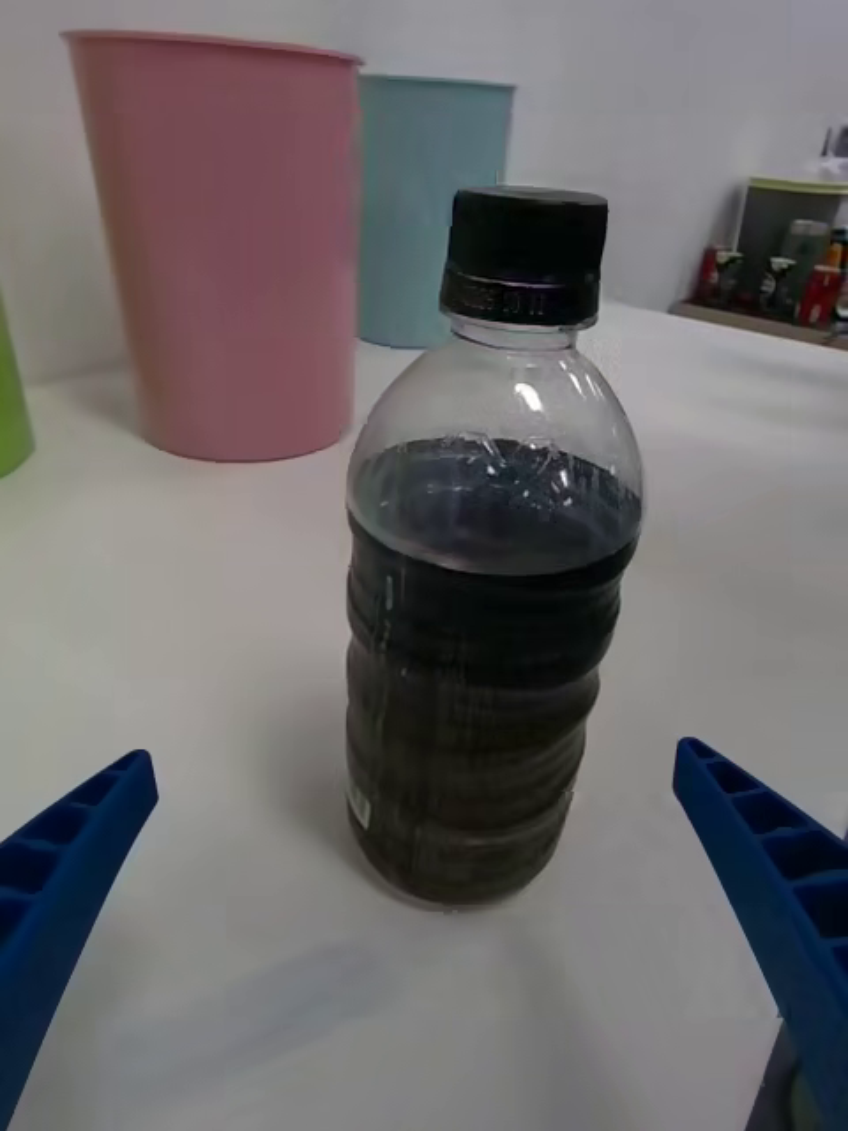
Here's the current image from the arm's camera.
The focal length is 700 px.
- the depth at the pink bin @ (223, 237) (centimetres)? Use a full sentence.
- In this image, the depth of the pink bin @ (223, 237) is roughly 38 centimetres.
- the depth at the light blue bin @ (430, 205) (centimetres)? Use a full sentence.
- In this image, the depth of the light blue bin @ (430, 205) is roughly 62 centimetres.
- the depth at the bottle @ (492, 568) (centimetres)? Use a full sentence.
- In this image, the depth of the bottle @ (492, 568) is roughly 14 centimetres.
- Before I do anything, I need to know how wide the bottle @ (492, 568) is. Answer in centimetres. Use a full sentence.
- The bottle @ (492, 568) measures 6 centimetres across.
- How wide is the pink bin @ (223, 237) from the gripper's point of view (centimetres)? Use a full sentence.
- From the image, the width of the pink bin @ (223, 237) is estimated at 15 centimetres.
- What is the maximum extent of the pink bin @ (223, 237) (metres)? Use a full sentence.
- The longest side of the pink bin @ (223, 237) is approximately 0.23 metres.
